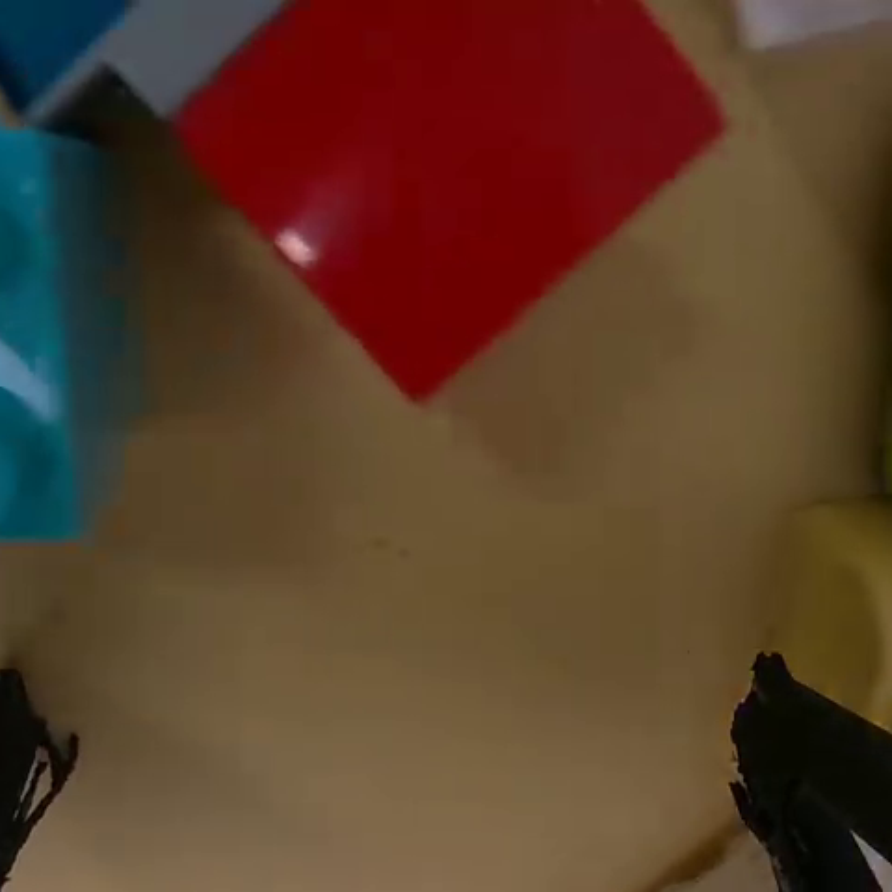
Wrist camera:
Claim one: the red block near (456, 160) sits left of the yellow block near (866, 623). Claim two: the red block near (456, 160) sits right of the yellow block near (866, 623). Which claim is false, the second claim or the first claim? the second claim
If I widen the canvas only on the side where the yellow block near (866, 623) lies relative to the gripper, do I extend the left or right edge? right
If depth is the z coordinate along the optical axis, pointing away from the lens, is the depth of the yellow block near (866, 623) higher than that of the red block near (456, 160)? yes
